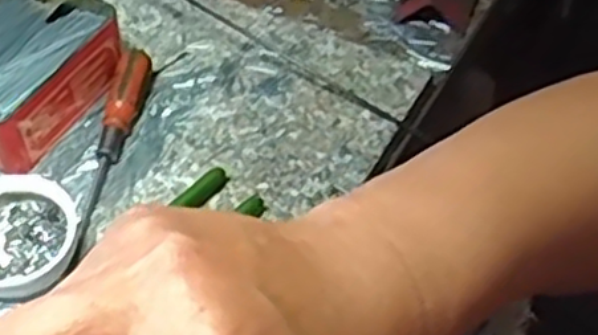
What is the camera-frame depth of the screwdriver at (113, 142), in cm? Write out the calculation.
Opposite edges: (144, 51), (71, 262)
Actual size parallel to the image plane ≈ 13.5 cm
Size in the image = √((144 - 71)² + (262 - 51)²) = 223 px
Focal length ≈ 870 px
Distance = focal length × actual size / size in the image = 870 × 13.5 / 223 = 52.7 cm
